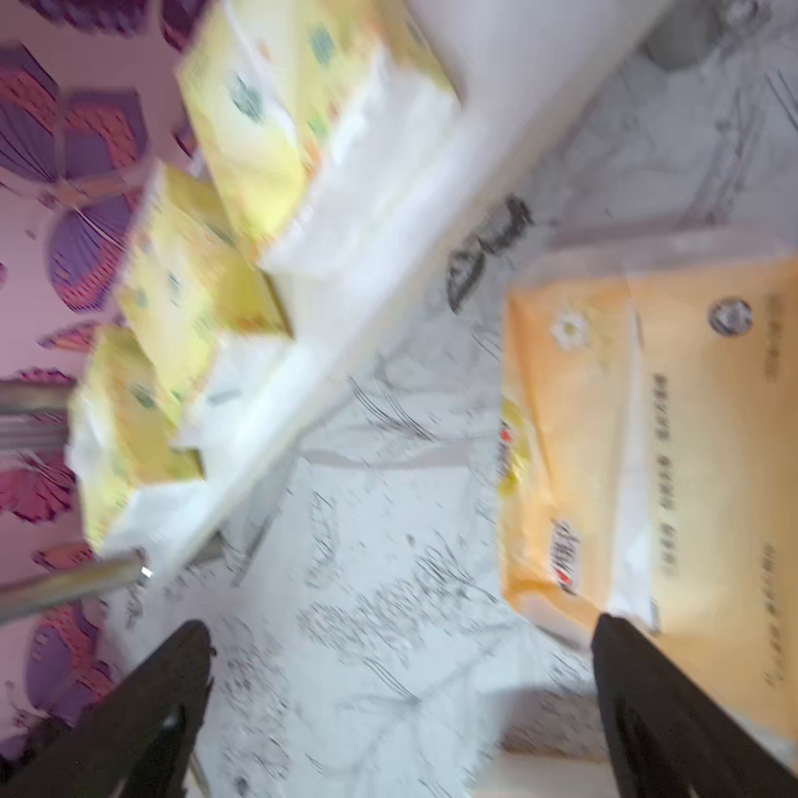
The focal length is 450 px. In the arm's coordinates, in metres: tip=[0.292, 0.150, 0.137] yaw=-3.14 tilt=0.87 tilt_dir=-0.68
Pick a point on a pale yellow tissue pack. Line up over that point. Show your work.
Pale yellow tissue pack: pixel (676, 367)
Spot straight below the gripper: (582, 547)
Gap right in the image ≈ 0.032 m
Gap up in the image ≈ 0.060 m
Image right, in the arm's axes = (cos(yaw), sin(yaw)) = (cos(-3.14), sin(-3.14)) = (-1.000, -0.002)
Image up, in the arm's axes = (-sin(yaw), cos(yaw)) = (0.002, -1.000)
Move = gap right · image right + gap up · image up = 0.032 · (-1.000, -0.002) + 0.060 · (0.002, -1.000) = (-0.032, -0.060) m
New position = tip + move = (0.292, 0.150) + (-0.032, -0.060) = (0.260, 0.090) m
Length of the move = √((-0.032)² + (-0.060)²) = 0.068 m
Already lined up (within 0.02 m)? 0.068 ≥ 0.02, so no
